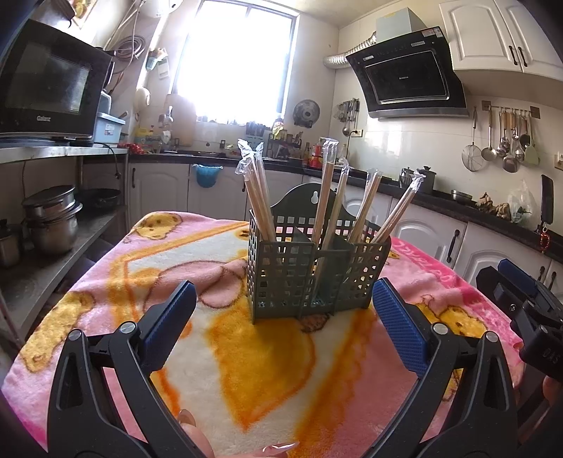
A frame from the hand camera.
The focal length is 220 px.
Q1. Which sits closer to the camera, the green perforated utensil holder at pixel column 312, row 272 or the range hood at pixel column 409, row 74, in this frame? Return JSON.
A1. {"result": "green perforated utensil holder"}

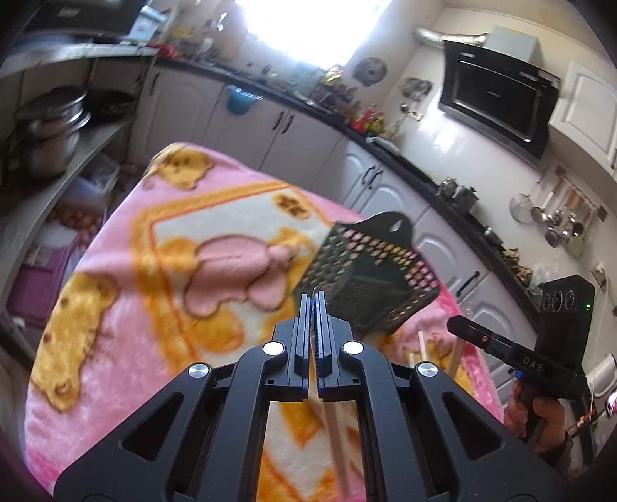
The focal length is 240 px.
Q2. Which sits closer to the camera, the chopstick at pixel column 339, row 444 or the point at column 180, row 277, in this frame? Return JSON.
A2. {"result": "chopstick at pixel column 339, row 444"}

